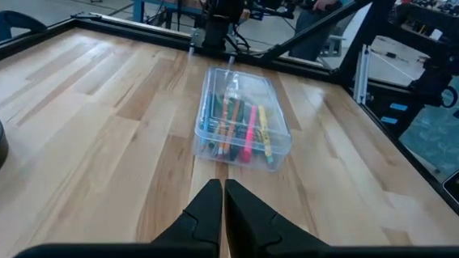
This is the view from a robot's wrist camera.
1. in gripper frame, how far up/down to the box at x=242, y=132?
It's 36 millimeters down.
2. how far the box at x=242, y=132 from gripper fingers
About 219 millimeters straight-line.
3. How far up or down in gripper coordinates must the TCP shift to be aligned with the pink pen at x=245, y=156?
Move 69 millimeters down.
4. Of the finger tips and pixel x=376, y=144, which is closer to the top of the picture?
Pixel x=376, y=144 is nearer the top of the picture than the finger tips.
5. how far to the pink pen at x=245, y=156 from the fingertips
230 millimeters.
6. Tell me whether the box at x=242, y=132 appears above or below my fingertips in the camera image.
The box at x=242, y=132 appears above the fingertips in the camera image.
